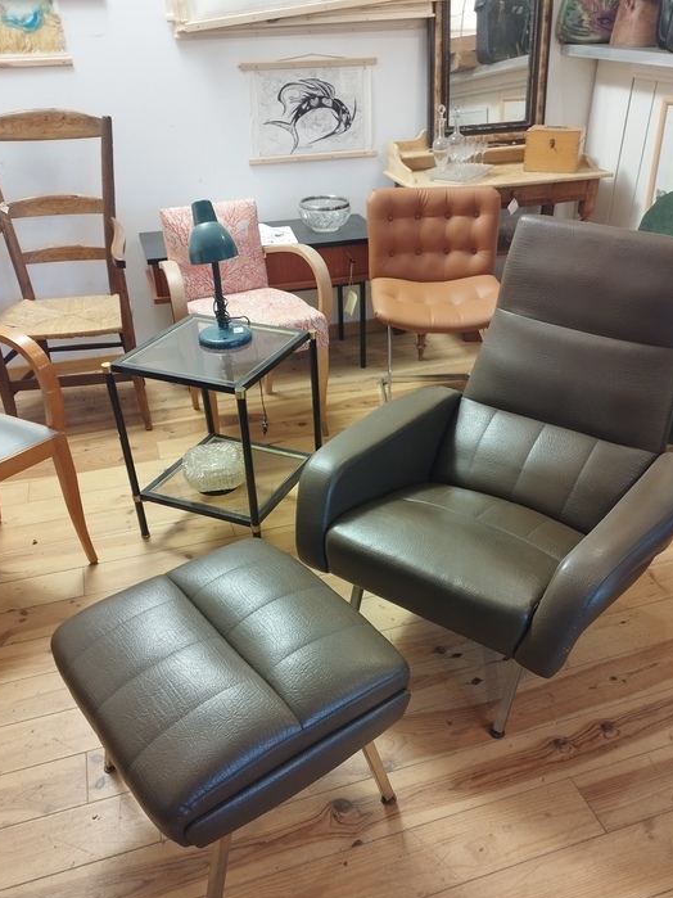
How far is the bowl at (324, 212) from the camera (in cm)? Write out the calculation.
Opposite edges: (299, 214), (350, 214)
Real size ≈ 22.5 cm
Apparent size = 350 − 299 = 51 px
Focal length ≈ 710 px
Distance from the camera = focal length × real size ÷ apparent size = 710 × 22.5 ÷ 51 = 313.2 cm
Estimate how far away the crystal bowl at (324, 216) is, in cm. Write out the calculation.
Opposite edges: (299, 213), (350, 213)
Real size ≈ 22.6 cm
Apparent size = 350 − 299 = 51 px
Distance from the camera = focal length × real size ÷ apparent size = 710 × 22.6 ÷ 51 = 314.6 cm
